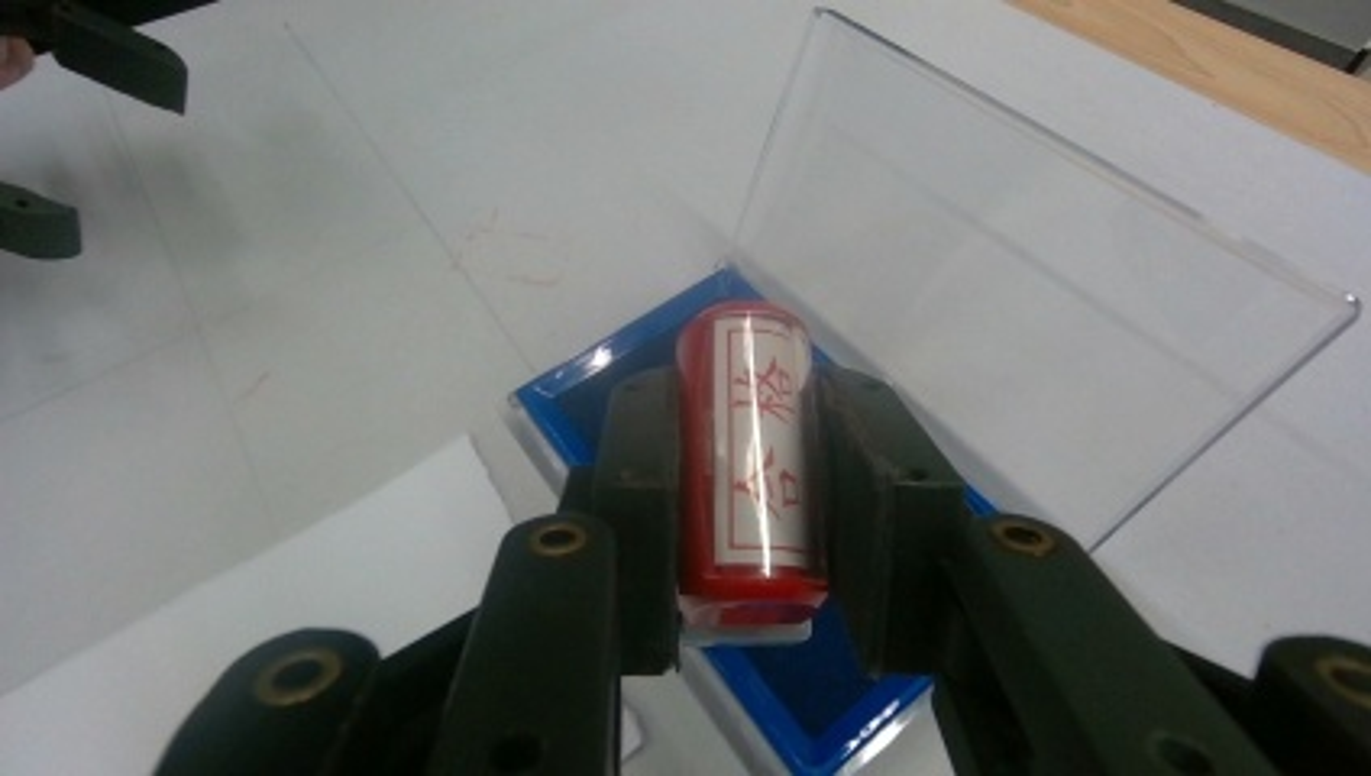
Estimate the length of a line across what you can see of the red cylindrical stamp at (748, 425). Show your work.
Real span ≈ 4.3 cm
Edges: (747, 302), (752, 625)
Span in the image = √((752 - 747)² + (625 - 302)²) = 323 px
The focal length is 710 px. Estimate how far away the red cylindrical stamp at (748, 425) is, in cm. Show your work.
Distance = focal length · real span / span in the image = 710 · 4.3 / 323 = 9.5 cm
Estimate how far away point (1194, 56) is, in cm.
34.2
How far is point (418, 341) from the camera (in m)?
0.247
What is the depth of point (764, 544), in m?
0.084
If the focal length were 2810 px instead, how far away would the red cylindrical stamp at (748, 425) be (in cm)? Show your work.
Distance = focal length · real span / span in the image = 2810 · 4.3 / 323 = 37.4 cm
